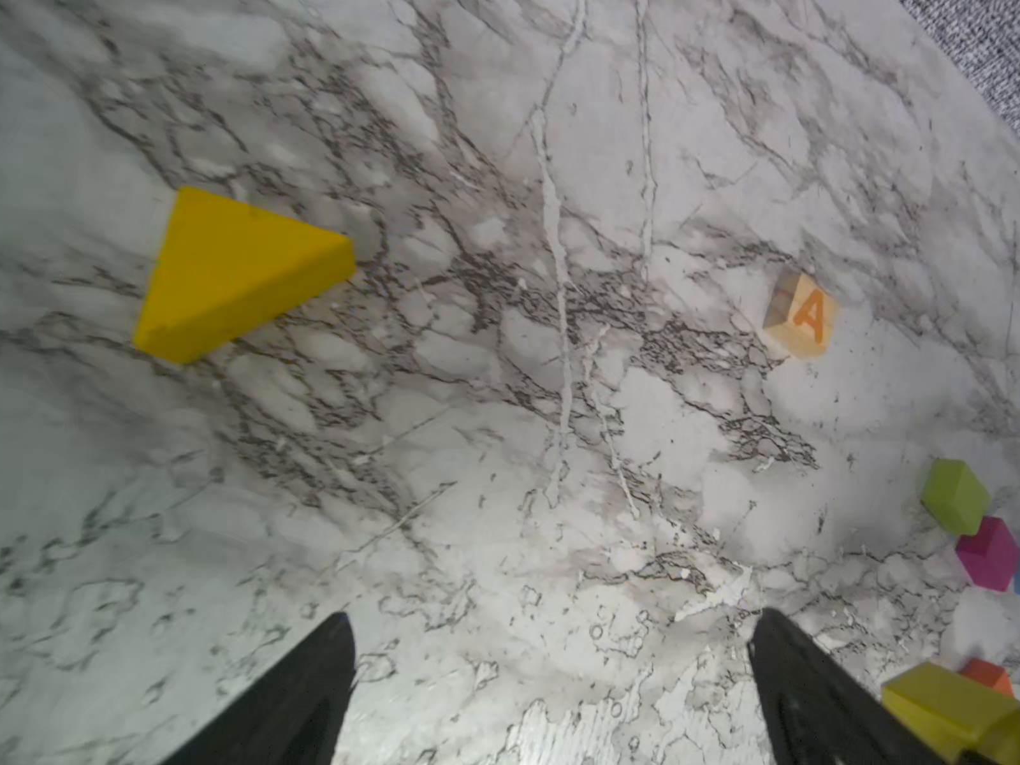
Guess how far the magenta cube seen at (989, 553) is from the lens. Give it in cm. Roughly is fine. 26
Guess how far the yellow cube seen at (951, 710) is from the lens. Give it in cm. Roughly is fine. 15
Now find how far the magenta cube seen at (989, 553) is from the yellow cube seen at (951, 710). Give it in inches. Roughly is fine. 7
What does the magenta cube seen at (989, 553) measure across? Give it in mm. 35
